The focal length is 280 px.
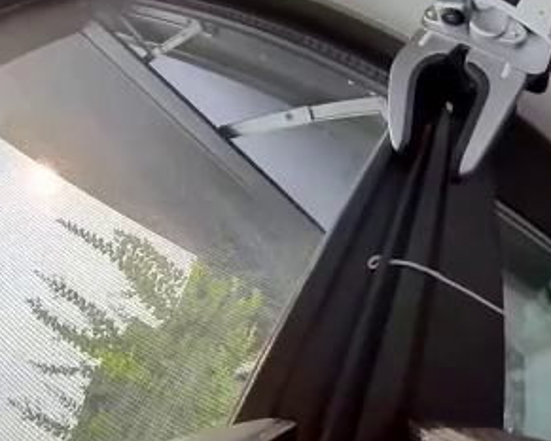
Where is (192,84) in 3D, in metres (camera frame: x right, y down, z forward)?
(-0.169, -0.267, 0.573)

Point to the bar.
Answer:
(381, 284)

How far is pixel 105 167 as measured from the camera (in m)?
0.492

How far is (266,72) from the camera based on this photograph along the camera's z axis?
49.2 centimetres

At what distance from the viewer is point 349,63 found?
377 millimetres

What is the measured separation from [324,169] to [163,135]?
0.320 meters

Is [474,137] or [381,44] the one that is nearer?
[474,137]

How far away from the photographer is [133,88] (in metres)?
0.585

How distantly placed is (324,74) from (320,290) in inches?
15.51

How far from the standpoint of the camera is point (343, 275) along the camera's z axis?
115mm

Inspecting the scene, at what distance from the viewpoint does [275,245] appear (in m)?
0.620

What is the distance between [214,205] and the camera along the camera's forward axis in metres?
0.578

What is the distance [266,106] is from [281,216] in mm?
219

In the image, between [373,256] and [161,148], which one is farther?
[161,148]

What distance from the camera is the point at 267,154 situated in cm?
58.7

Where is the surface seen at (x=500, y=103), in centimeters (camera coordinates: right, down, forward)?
(15.2, -9.4, 16.2)

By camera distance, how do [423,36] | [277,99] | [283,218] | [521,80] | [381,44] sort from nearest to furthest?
[521,80], [423,36], [381,44], [277,99], [283,218]

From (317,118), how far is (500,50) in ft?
1.104
